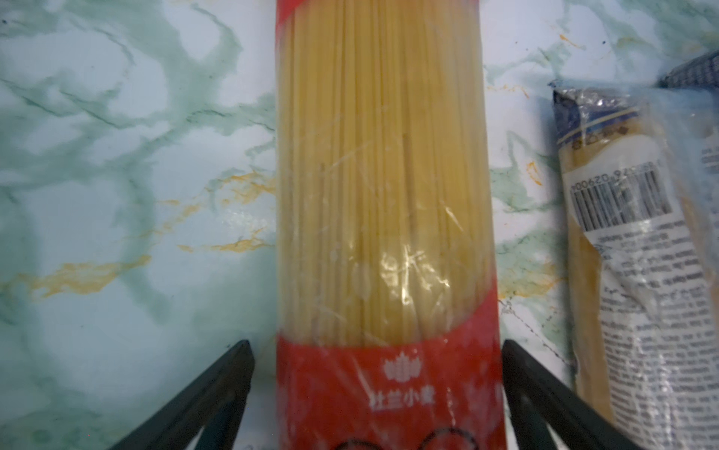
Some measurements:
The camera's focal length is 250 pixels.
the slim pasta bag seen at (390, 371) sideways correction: 0.5 cm to the right
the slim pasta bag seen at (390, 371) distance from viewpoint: 7.0 cm
